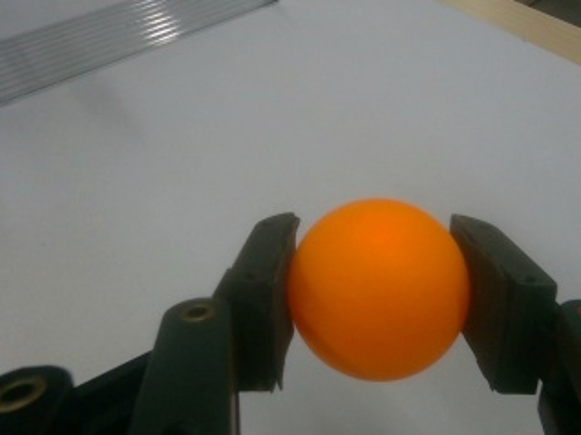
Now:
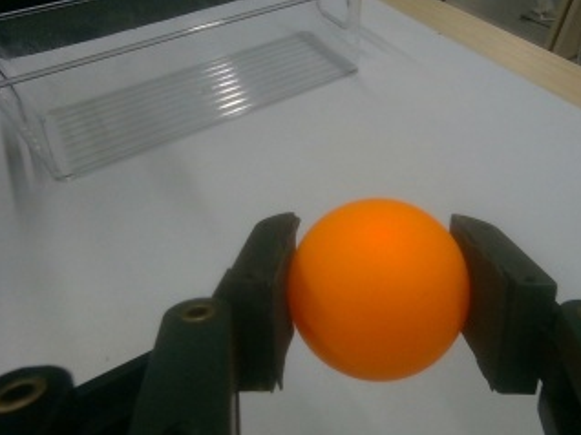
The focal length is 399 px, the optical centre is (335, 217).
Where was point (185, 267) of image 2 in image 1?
[113, 170]
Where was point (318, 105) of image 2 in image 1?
[240, 32]
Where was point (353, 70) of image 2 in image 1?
[274, 0]
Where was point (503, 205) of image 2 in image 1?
[405, 102]
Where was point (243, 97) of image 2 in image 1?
[167, 28]
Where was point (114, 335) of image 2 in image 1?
[48, 227]
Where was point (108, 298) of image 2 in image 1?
[41, 200]
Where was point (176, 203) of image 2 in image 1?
[103, 121]
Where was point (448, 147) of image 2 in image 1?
[359, 60]
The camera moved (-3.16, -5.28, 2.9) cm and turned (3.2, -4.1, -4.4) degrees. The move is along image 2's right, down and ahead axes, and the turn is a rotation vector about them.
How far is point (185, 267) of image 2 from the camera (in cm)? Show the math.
In image 1: (113, 170)
Lens distortion: small
Corrected for the turn = (113, 170) rotated by (-3.2, 4.1, 4.4) degrees = (153, 179)
Parallax in y = 179 - 267 = -88 px
Pixels from centre = 179 - 217 = -38 px
Depth = (focal length × move down - pixels from centre × move ahead) / parallax = (399 × (-5.28) - (-38) × 2.9) / (-88) = (-2106.72 - (-110.2)) / (-88) = -1996.52 / (-88) = 22.7 cm
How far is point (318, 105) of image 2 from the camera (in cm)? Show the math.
In image 1: (240, 32)
Lens distortion: small
Corrected for the turn = (240, 32) rotated by (-3.2, 4.1, 4.4) degrees = (285, 55)
Parallax in y = 55 - 105 = -50 px
Pixels from centre = 55 - 217 = -162 px
Depth = (focal length × move down - pixels from centre × move ahead) / parallax = (399 × (-5.28) - (-162) × 2.9) / (-50) = (-2106.72 - (-469.8)) / (-50) = -1636.92 / (-50) = 32.7 cm
